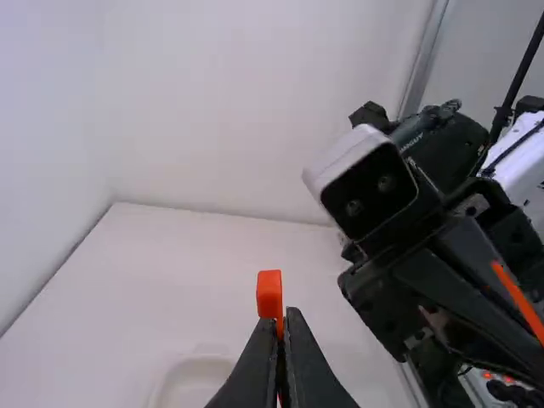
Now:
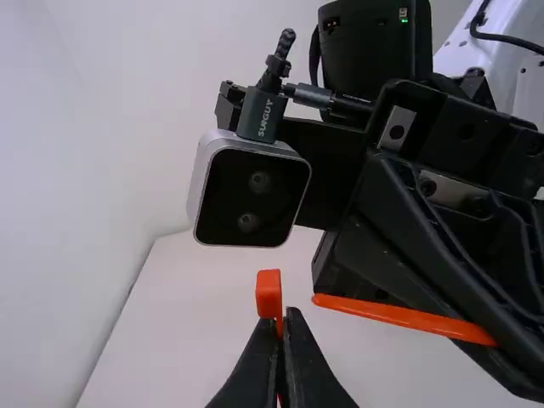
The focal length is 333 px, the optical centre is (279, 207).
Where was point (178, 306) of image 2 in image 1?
[123, 282]
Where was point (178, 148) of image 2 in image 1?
[174, 125]
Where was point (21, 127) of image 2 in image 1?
[32, 52]
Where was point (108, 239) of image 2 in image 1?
[73, 189]
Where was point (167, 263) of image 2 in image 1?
[122, 231]
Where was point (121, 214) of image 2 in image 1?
[93, 168]
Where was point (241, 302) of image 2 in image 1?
[187, 299]
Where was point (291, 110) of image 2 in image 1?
[293, 134]
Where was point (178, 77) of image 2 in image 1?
[202, 61]
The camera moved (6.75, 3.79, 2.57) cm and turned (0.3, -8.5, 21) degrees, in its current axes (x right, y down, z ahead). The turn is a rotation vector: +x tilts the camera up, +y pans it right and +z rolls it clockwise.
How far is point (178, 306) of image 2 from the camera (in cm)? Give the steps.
In image 1: (123, 282)
Lens distortion: small
Without the rotation = (123, 282) rotated by (-0.3, 8.5, -21) degrees = (213, 320)
Disparity in x = 213 - 178 = 35 px
Pixels from centre = 213 - 279 = -66 px
Depth = (focal length * move right - pixels from centre * move ahead) / disparity = (333 * 6.75 - (-66) * 2.57) / 35 = (2247.75 - (-169.62)) / 35 = 2417.37 / 35 = 69.1 cm
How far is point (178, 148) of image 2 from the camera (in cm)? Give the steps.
In image 1: (174, 125)
Lens distortion: small
Without the rotation = (174, 125) rotated by (-0.3, 8.5, -21) degrees = (204, 163)
Disparity in x = 204 - 178 = 26 px
Pixels from centre = 204 - 279 = -75 px
Depth = (focal length * move right - pixels from centre * move ahead) / disparity = (333 * 6.75 - (-75) * 2.57) / 26 = (2247.75 - (-192.75)) / 26 = 2440.5 / 26 = 93.9 cm
